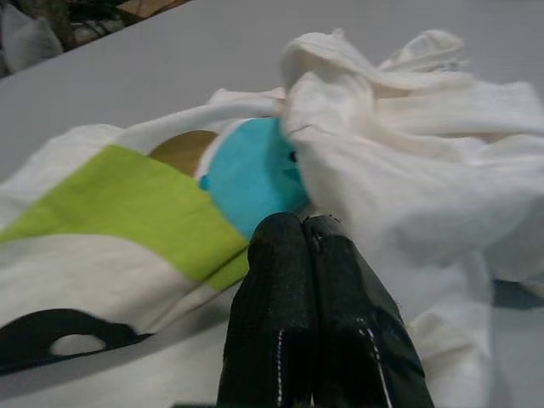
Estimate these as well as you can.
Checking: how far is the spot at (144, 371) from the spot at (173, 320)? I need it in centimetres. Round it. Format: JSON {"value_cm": 3}
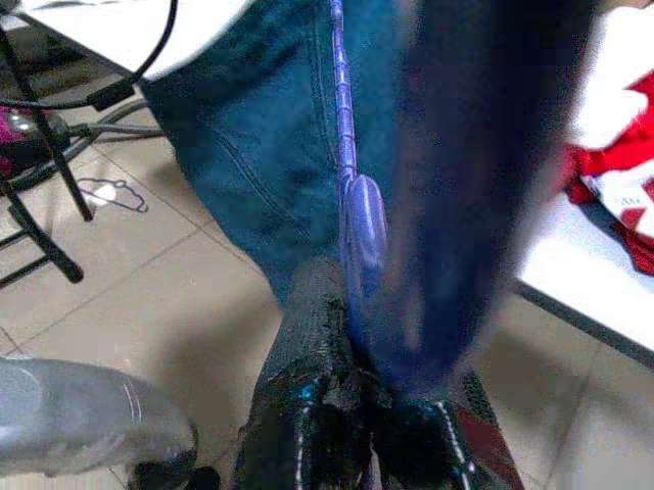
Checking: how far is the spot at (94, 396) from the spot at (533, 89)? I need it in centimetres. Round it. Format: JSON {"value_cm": 46}
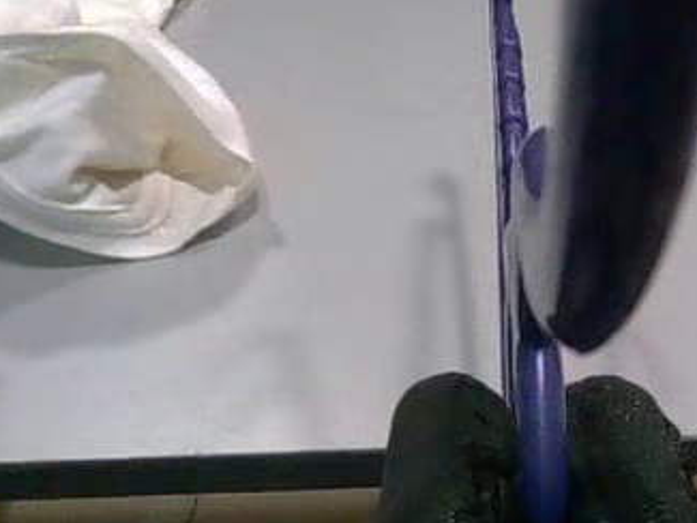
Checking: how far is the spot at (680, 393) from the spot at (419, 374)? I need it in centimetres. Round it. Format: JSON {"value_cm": 7}
